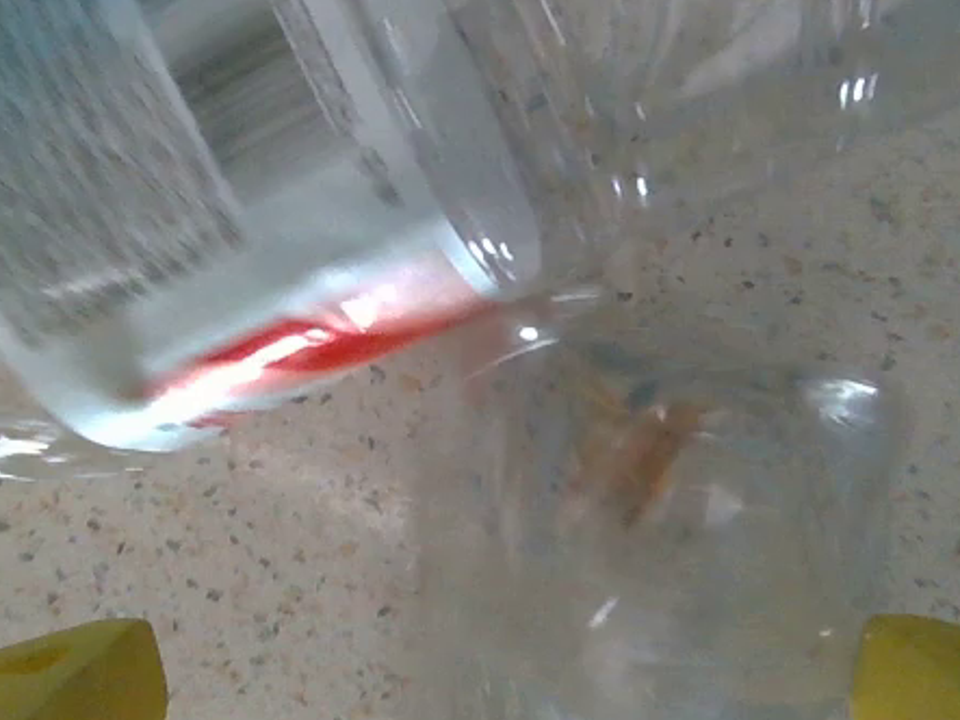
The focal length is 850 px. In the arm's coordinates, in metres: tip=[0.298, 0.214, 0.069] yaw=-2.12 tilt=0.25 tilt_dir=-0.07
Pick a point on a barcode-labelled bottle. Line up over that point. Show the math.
Barcode-labelled bottle: pixel (165, 142)
Where the gripper would land: (541, 468)
Gap right in the picture ~ -0.030 m
Gap up in the picture ~ 0.055 m
Picture right, in the arm's axes = (cos(yaw), sin(yaw)) = (cos(-2.12), sin(-2.12)) = (-0.522, -0.853)
Picture up, in the arm's axes = (-sin(yaw), cos(yaw)) = (0.853, -0.522)
Move = gap right * picture right + gap up * picture up = -0.030 * (-0.522, -0.853) + 0.055 * (0.853, -0.522) = (0.063, -0.003) m
Target = tip + move = (0.298, 0.214) + (0.063, -0.003) = (0.361, 0.211) m
Length of the move = sqrt(0.063**2 + (-0.003)**2) = 0.063 m
Lined up before the move (within 0.02 m)? 0.063 >= 0.02, so no
